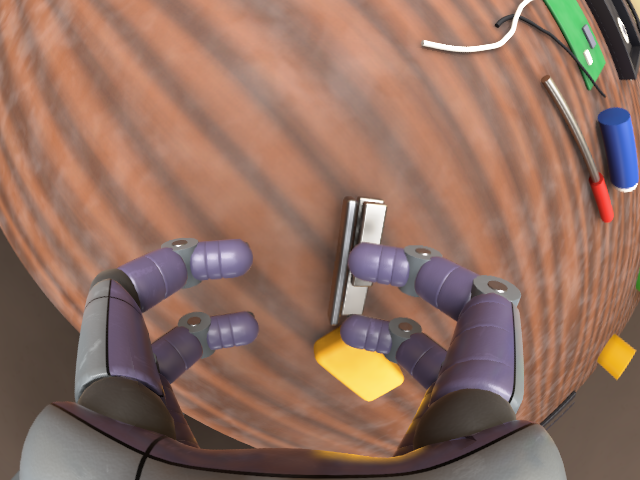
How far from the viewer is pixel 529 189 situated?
202 millimetres

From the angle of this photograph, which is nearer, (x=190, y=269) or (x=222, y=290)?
(x=190, y=269)

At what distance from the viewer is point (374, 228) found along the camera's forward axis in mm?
164

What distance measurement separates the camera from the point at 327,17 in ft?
0.456

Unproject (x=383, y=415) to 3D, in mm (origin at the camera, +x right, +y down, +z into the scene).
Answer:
(87, 240, 285)

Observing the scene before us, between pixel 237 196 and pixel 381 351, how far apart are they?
14.0 centimetres

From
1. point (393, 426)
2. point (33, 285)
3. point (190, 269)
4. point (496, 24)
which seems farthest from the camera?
point (33, 285)

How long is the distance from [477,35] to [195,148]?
0.860 ft

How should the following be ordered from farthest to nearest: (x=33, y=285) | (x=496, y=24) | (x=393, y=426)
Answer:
(x=33, y=285) > (x=393, y=426) > (x=496, y=24)

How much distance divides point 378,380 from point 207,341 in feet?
0.564

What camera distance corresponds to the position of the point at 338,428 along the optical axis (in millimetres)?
284

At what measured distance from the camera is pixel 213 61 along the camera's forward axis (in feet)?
0.464

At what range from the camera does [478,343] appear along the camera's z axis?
5.2cm

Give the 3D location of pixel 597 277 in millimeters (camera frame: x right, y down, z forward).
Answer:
(542, 73, 282)

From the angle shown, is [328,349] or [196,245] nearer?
[196,245]

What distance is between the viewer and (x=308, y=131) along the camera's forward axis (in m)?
0.167

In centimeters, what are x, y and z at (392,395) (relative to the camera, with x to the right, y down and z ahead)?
(9.1, 19.4, 27.0)

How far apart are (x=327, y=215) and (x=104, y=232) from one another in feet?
0.645

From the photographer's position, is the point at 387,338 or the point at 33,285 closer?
the point at 387,338

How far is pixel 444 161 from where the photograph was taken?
18.4 cm

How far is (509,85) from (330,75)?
177mm

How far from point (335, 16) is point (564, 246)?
1.246 feet

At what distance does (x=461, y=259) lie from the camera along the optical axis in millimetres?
216
